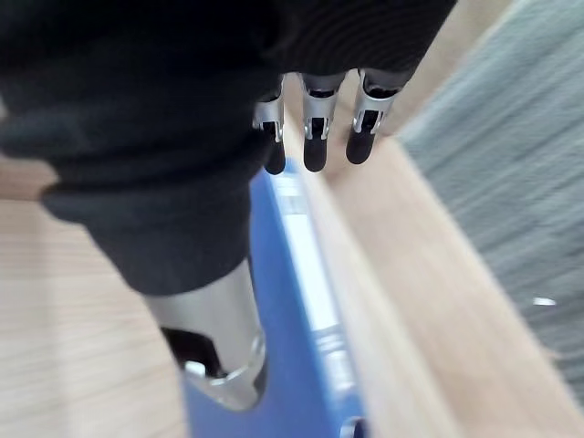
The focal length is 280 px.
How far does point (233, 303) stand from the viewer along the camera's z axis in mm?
73

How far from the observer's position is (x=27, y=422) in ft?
0.92

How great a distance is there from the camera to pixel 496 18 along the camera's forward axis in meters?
0.50

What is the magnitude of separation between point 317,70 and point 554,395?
639mm

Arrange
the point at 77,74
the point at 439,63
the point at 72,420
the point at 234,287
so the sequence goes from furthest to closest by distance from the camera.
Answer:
the point at 439,63, the point at 72,420, the point at 234,287, the point at 77,74

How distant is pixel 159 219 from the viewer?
0.06 meters

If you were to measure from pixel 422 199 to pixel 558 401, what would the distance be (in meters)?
0.39

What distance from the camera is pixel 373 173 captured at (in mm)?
604

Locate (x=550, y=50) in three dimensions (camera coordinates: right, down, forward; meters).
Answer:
(0.456, -0.306, 0.454)

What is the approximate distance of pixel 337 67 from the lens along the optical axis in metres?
0.06

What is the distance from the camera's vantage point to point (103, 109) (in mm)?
46

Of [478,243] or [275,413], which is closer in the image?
[275,413]

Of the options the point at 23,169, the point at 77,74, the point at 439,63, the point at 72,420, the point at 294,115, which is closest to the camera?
the point at 77,74

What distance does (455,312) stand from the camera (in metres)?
0.50

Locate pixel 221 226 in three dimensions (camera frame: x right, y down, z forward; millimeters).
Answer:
(-14, -1, 62)

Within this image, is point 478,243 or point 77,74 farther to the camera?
point 478,243

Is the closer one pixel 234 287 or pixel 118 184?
pixel 118 184

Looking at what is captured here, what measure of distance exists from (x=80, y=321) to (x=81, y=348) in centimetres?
3.3

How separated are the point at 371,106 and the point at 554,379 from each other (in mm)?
588

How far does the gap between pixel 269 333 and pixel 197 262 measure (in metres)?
0.19

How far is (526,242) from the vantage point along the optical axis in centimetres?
48.2

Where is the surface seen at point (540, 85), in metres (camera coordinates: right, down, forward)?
(0.444, -0.250, 0.465)
